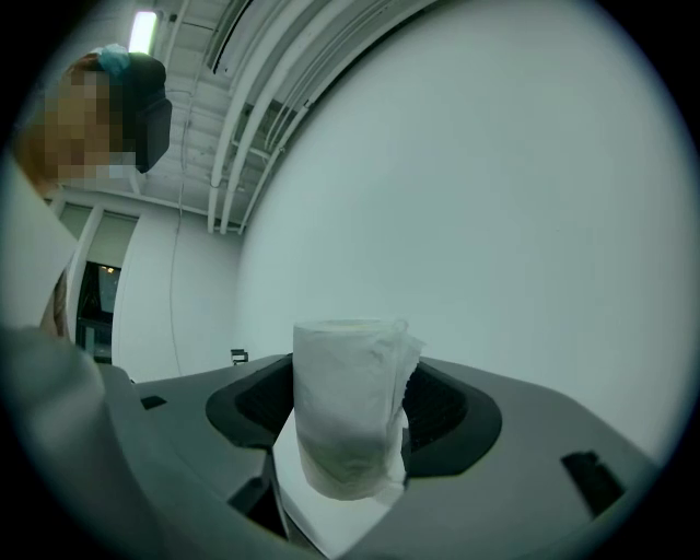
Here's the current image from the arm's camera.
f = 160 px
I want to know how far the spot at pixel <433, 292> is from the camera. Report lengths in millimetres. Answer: Around 200 mm.
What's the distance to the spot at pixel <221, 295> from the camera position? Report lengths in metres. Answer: 1.679 m or so.
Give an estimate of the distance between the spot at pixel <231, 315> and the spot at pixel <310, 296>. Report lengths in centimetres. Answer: I get 186.9 cm.
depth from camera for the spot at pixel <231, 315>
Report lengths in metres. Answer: The depth is 1.691 m.
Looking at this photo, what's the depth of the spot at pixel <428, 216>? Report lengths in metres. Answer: About 0.219 m.
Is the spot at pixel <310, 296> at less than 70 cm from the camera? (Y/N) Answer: Y
